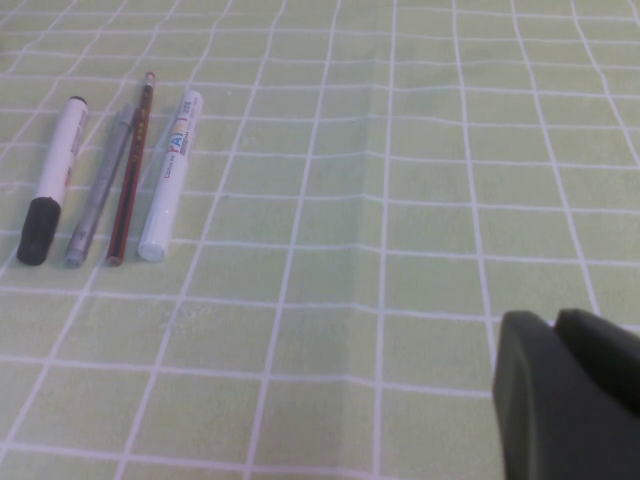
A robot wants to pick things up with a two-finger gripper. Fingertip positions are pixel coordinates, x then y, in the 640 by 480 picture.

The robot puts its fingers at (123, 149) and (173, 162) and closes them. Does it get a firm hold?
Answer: No

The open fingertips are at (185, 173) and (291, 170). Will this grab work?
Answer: No

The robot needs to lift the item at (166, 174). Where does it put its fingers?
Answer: [[147, 170], [209, 169]]

